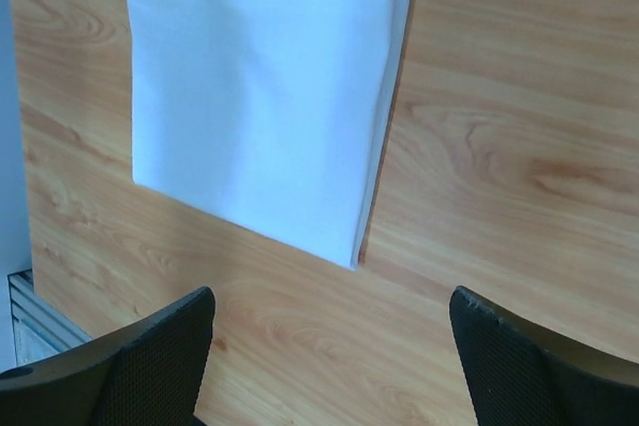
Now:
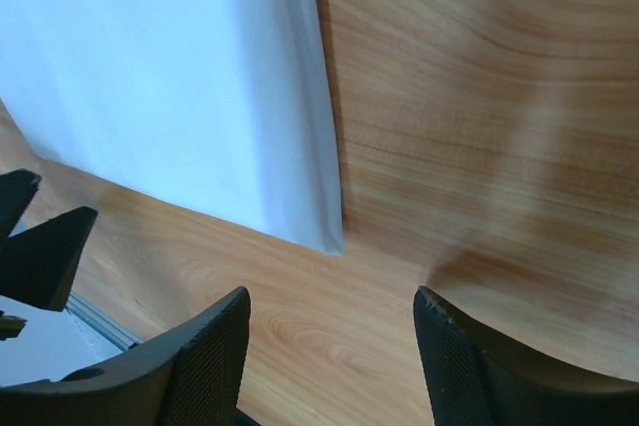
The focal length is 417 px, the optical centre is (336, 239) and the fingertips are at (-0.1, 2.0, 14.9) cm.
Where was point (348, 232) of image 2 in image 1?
[360, 261]
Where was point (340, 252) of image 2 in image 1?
[355, 269]
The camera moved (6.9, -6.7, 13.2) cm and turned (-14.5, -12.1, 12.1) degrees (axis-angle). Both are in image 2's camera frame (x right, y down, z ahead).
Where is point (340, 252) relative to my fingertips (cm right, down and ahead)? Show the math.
In image 1: (355, 269)
Lens distortion: small
Without the rotation = (355, 269) rotated by (14.5, 12.1, -12.1) degrees = (441, 148)
Disparity in y = 148 - 252 = -104 px
Pixels from centre = 148 - 239 = -91 px
Depth = (focal length × move down - pixels from centre × move ahead) / disparity = (417 × (-6.7) - (-91) × 13.2) / (-104) = (-2793.9 - (-1201.2)) / (-104) = -1592.7 / (-104) = 15.3 cm
Right of the camera = (x - centre x) × depth / focal length = (340 - 336) × 15.3 / 417 = 0.1 cm
Down from the camera = (y - centre y) × depth / focal length = (252 - 239) × 15.3 / 417 = 0.5 cm
From the fingertips = (right, down, depth) - fingertips = (0.1, 0.5, 15.3) - (-0.1, 2.0, 14.9) = (0.2, -1.5, 0.4) cm
Between the fingers? maybe
